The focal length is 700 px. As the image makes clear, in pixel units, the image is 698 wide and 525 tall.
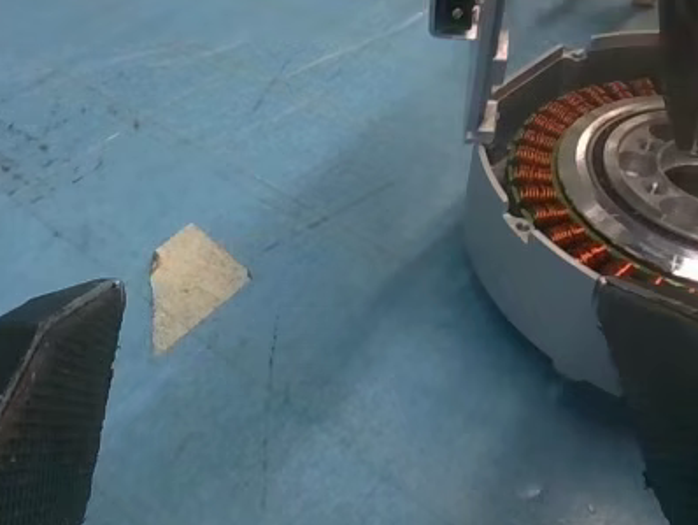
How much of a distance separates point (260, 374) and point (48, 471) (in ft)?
0.214

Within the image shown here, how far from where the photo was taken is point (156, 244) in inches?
6.32

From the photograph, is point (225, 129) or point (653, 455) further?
point (225, 129)

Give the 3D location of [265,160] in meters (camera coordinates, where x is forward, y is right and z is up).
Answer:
(0.183, -0.022, 0.027)

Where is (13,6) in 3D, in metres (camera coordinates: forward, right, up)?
(0.239, -0.123, 0.094)

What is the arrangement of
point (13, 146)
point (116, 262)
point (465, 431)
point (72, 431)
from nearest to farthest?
point (72, 431) → point (465, 431) → point (116, 262) → point (13, 146)

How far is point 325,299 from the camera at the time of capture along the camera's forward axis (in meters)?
0.151

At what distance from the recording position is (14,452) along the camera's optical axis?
0.215ft

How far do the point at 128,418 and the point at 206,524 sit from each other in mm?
26

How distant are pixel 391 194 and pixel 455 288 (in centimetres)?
3.3

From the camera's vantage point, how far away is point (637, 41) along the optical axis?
0.525 feet

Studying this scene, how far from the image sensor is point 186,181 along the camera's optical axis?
0.578 feet

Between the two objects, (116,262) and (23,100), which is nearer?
(116,262)

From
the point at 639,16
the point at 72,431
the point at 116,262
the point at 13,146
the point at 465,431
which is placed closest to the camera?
the point at 72,431

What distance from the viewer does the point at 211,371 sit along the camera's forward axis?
0.137 metres

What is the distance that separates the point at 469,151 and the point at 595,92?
0.131 ft

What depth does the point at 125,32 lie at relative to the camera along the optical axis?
0.743 feet

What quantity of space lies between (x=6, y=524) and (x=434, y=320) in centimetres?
9.9

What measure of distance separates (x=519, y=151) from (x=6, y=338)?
3.85 inches

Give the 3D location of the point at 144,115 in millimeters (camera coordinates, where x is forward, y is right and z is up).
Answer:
(195, -59, 43)

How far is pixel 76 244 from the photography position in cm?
15.9

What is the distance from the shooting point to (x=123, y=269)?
155 millimetres

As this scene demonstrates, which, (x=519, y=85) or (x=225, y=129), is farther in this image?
(x=225, y=129)
